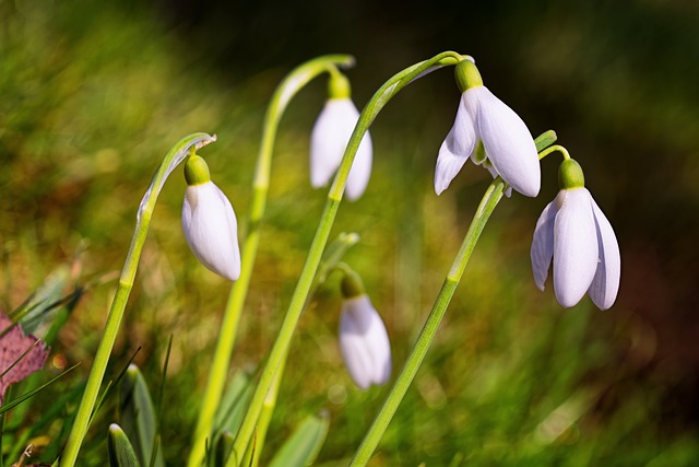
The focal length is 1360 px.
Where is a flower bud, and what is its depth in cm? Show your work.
Location: (210, 222)
Endpoints: (190, 156), (228, 279)
Span in the image = √((228 − 190)² + (279 − 156)²) = 129 px
Physical span ≈ 2.2 cm
Distance from the camera = focal length × physical span / span in the image = 1360 × 2.2 / 129 = 23.2 cm
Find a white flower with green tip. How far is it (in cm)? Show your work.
Location: (492, 135)
Endpoints: (454, 71), (530, 196)
Span in the image = √((530 − 454)² + (196 − 71)²) = 146 px
Physical span ≈ 2.4 cm
Distance from the camera = focal length × physical span / span in the image = 1360 × 2.4 / 146 = 22.4 cm
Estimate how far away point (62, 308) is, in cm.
27.8
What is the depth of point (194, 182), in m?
0.234
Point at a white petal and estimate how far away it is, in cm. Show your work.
Location: (573, 246)
Endpoints: (571, 305), (576, 188)
Span in the image = √((576 − 571)² + (305 − 188)²) = 117 px
Physical span ≈ 2.0 cm
Distance from the camera = focal length × physical span / span in the image = 1360 × 2.0 / 117 = 23.2 cm
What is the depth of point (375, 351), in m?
0.287
